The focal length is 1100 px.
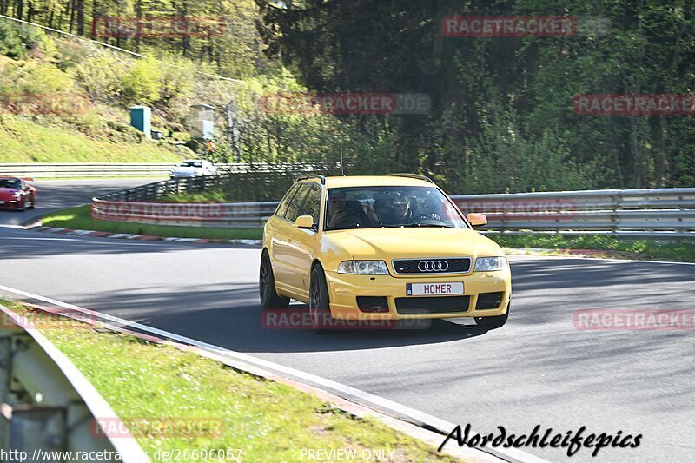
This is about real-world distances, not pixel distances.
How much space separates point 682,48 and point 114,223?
62.5 feet

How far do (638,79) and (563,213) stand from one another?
9123 mm

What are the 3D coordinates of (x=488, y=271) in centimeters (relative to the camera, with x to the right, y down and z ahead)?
(137, 39, 1063)

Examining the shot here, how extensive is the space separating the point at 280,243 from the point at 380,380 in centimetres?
441

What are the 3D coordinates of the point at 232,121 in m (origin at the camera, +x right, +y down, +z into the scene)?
(-3.94, -3.78, 37.56)

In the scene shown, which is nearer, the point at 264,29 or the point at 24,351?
the point at 24,351

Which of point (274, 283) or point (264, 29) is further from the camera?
point (264, 29)

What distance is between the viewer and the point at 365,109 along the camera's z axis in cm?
3534

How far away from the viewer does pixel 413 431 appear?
671 centimetres

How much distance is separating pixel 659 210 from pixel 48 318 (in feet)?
38.5

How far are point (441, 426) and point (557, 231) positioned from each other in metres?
15.8

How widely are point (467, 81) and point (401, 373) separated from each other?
2651 cm

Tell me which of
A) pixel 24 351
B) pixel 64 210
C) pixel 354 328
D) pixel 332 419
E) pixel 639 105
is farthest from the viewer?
pixel 64 210

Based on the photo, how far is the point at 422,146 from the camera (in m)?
35.3

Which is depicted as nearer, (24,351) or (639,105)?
(24,351)

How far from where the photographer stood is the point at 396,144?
115 ft

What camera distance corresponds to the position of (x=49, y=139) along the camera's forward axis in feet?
243

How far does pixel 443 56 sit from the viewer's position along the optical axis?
3459 cm

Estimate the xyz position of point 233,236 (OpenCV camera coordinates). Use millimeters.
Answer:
(-2997, 137, 28781)

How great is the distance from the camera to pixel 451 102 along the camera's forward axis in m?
34.8

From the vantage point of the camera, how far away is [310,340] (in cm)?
1068

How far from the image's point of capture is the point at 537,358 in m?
9.27

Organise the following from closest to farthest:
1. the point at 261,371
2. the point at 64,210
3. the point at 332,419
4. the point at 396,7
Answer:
the point at 332,419
the point at 261,371
the point at 396,7
the point at 64,210
